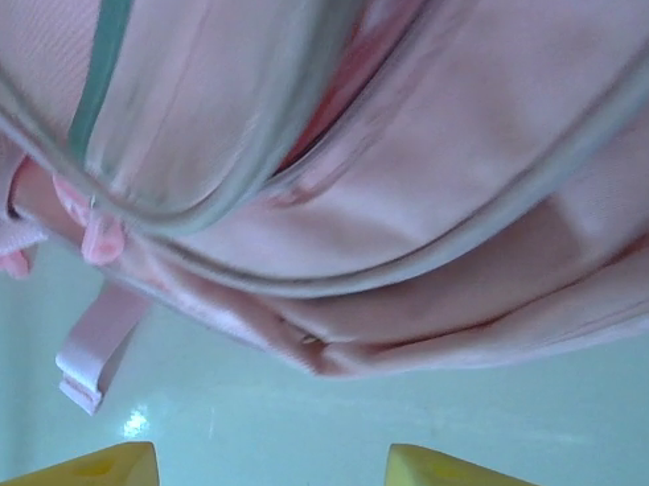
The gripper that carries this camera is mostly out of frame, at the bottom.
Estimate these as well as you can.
(1) Checking alignment with the student bag located at column 399, row 192: does the arm go left or right?
Solution: right
(2) What's the approach-axis offset to the student bag located at column 399, row 192 from the fingertips? Report lengths in cm. Digits only.
Solution: 4.6
